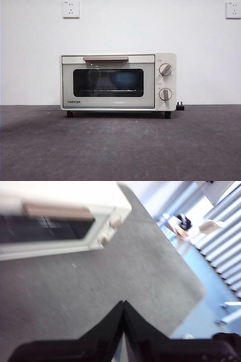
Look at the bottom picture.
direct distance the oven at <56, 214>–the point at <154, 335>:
30.6 centimetres
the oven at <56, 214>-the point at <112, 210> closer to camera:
the oven at <56, 214>
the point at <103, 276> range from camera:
56.1 centimetres
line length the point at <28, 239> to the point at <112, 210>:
20.7 centimetres
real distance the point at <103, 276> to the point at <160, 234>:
53.5 centimetres
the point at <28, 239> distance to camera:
38.7 centimetres
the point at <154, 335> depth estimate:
8.1 centimetres
